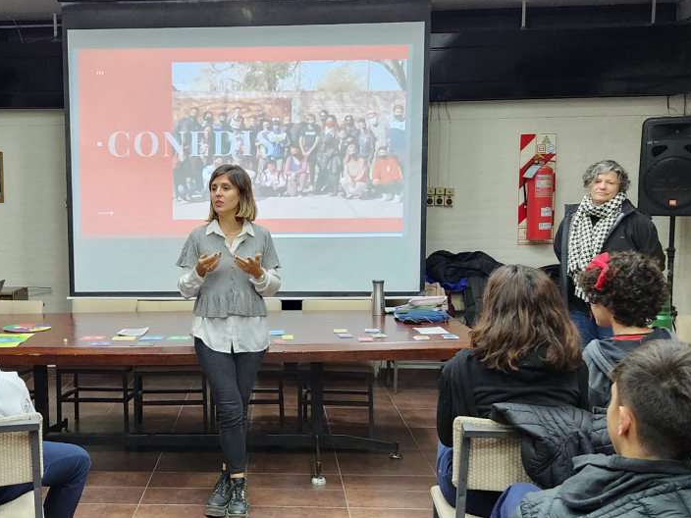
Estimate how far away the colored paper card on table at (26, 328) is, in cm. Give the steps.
Edges: (2, 328), (51, 328)
Real size ≈ 25.7 cm
Size in the image = 51 - 2 = 49 px
Focal length ≈ 760 px
Depth = focal length · real size / size in the image = 760 · 25.7 / 49 = 398.6 cm
